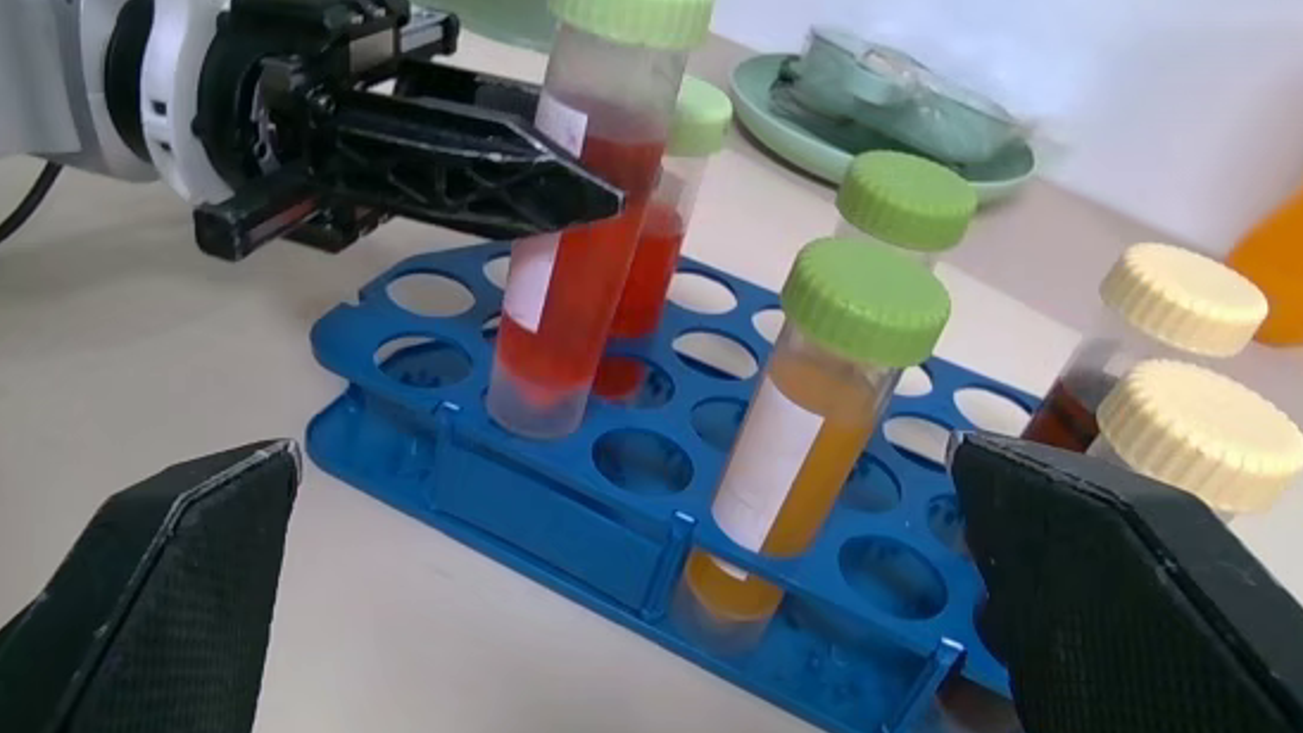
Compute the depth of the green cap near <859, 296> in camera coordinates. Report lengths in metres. I'd estimate 0.196 m.
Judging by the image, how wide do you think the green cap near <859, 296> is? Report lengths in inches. 1.3 in or so.
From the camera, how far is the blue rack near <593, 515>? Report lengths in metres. Around 0.254 m.
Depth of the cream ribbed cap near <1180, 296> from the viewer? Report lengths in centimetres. I'd estimate 22.0 cm.
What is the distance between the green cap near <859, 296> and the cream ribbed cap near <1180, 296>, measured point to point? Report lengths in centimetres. About 8.7 cm, straight-line.
